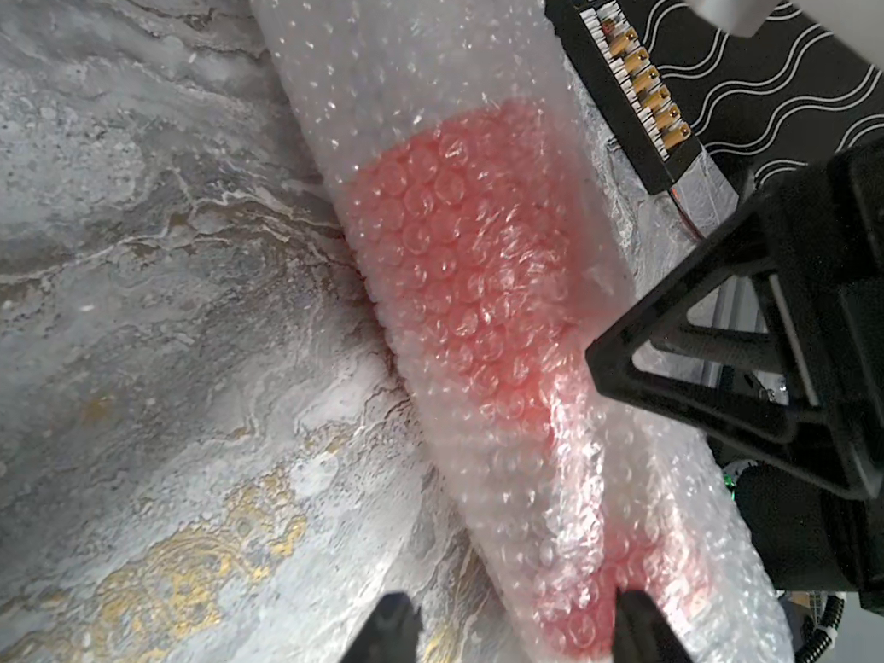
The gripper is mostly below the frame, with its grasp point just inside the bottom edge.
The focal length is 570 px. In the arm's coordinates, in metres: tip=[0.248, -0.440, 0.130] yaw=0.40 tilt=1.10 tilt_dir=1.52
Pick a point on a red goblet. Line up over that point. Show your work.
Red goblet: pixel (468, 244)
Where the gripper would land: (281, 627)
Gap right in the image ~ 0.014 m
Gap up in the image ~ 0.100 m
Image right, in the arm's axes = (cos(yaw), sin(yaw)) = (cos(0.40), sin(0.40)) = (0.921, 0.389)
Image up, in the arm's axes = (-sin(yaw), cos(yaw)) = (-0.389, 0.921)
Move = gap right * image right + gap up * image up = 0.014 * (0.921, 0.389) + 0.100 * (-0.389, 0.921) = (-0.026, 0.098) m
Goal = tip + move = (0.248, -0.440) + (-0.026, 0.098) = (0.222, -0.342) m
Distance to move = sqrt((-0.026)**2 + 0.098**2) = 0.101 m
Already lined up (within 0.02 m)? 0.101 >= 0.02, so no
